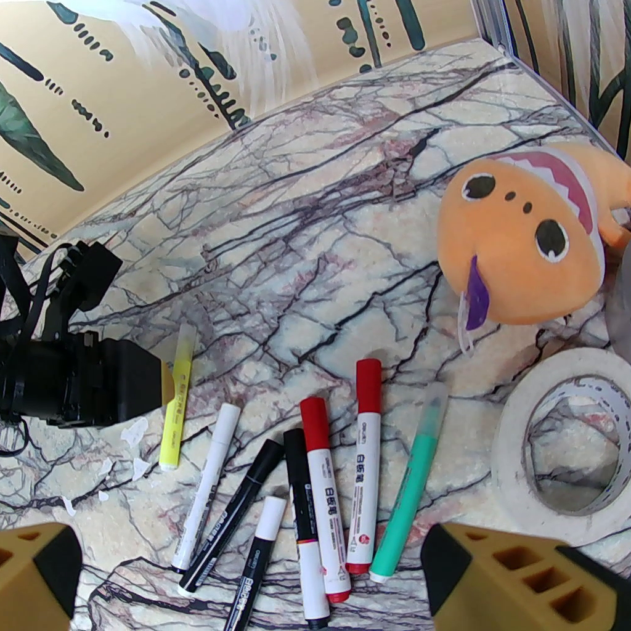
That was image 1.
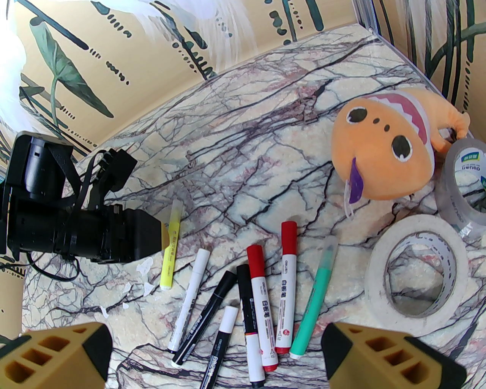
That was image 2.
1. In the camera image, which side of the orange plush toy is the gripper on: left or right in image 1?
left
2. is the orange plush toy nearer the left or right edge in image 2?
right
